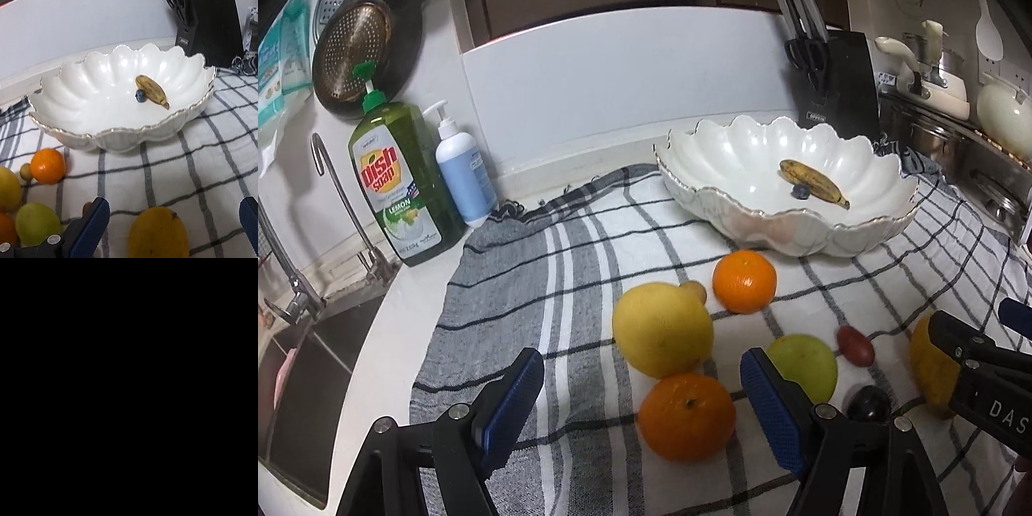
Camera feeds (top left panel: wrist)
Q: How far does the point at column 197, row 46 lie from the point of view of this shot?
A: 367 millimetres
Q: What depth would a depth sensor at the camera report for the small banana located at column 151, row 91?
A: 302 millimetres
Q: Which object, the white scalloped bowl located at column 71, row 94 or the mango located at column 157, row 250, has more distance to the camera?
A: The white scalloped bowl
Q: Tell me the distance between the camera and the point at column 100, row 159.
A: 245 millimetres
